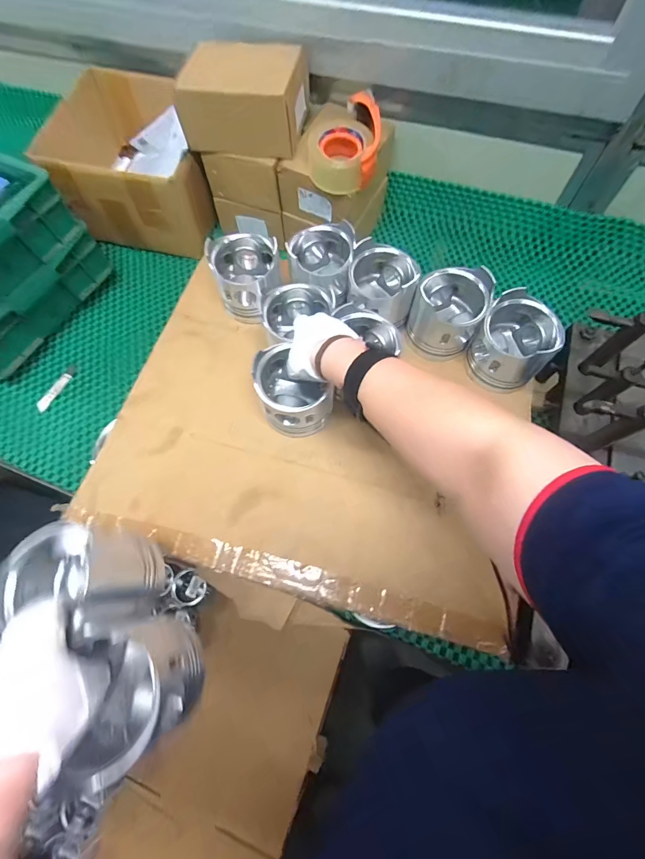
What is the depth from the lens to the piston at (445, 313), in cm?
56.1
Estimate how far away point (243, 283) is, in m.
0.541
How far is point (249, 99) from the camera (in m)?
0.609
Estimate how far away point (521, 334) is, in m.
0.483
